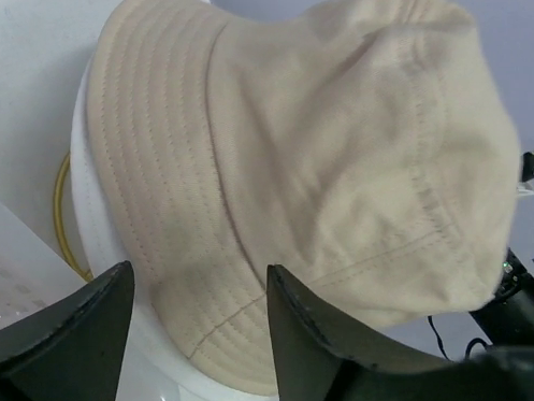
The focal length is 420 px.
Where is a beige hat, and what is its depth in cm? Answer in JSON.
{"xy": [336, 144], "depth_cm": 15.5}
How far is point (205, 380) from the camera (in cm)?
20.3
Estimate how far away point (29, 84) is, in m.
0.276
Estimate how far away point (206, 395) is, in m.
0.209
